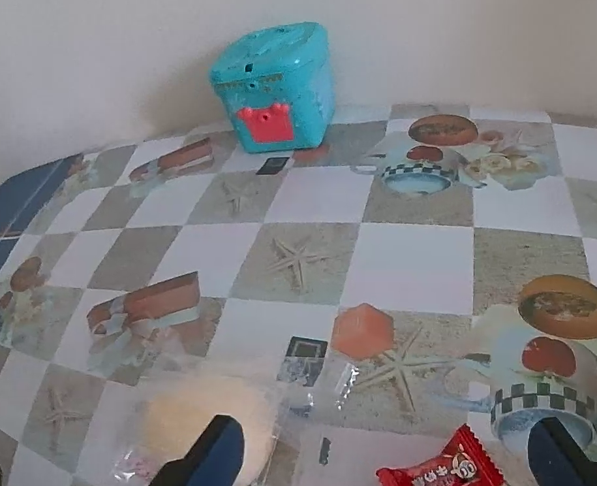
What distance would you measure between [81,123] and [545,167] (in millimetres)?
514

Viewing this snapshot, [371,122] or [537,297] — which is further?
[371,122]

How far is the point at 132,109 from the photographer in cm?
42.3

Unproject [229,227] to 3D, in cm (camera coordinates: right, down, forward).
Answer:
(-4.7, -1.1, 27.2)

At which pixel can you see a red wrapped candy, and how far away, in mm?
[437, 479], 119 mm

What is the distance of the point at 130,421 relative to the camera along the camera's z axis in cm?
18.5

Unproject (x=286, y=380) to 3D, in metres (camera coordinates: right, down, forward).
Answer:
(-0.007, 0.064, 0.182)

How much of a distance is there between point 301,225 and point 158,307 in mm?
104

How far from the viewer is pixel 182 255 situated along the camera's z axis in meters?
0.267

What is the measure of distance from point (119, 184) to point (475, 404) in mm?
366

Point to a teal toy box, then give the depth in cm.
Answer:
(276, 94), 27.7 cm

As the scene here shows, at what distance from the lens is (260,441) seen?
15.3 centimetres

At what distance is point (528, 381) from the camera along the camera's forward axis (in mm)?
147

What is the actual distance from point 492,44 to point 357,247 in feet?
0.691

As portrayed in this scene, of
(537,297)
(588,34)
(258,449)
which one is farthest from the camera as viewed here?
(588,34)

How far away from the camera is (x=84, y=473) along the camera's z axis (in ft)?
0.565

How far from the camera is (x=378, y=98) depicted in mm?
341

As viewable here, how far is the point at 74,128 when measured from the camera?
0.464m

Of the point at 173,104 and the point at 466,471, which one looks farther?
the point at 173,104
